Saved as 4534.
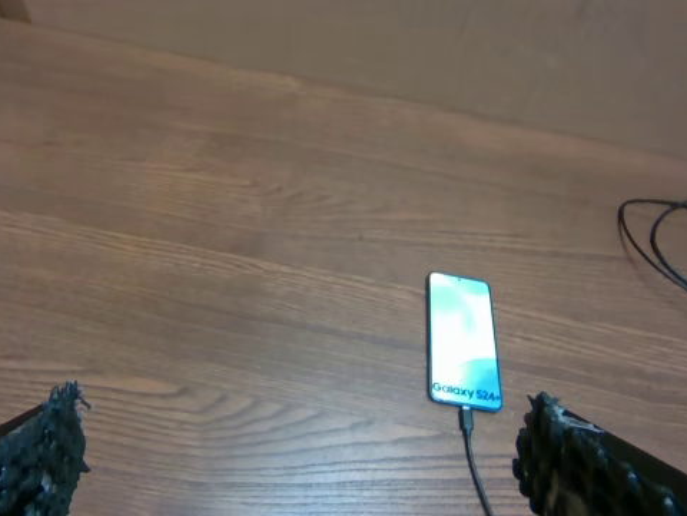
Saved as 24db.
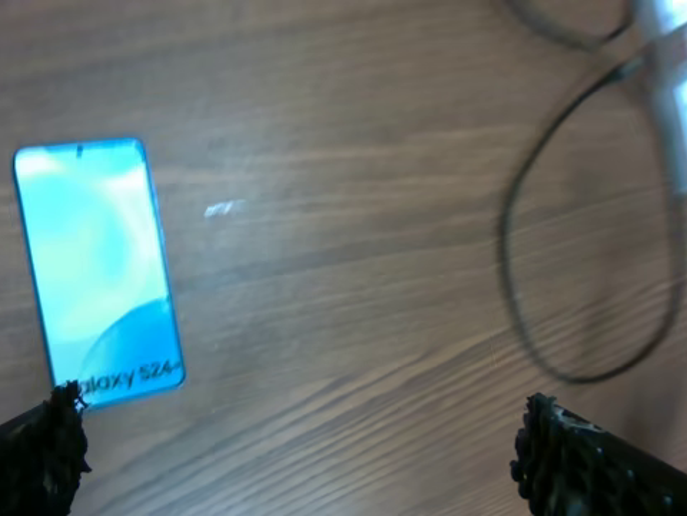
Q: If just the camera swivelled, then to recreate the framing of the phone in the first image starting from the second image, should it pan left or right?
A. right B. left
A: B
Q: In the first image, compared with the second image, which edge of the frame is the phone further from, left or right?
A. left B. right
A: A
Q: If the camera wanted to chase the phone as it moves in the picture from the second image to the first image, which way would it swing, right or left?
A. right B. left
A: A
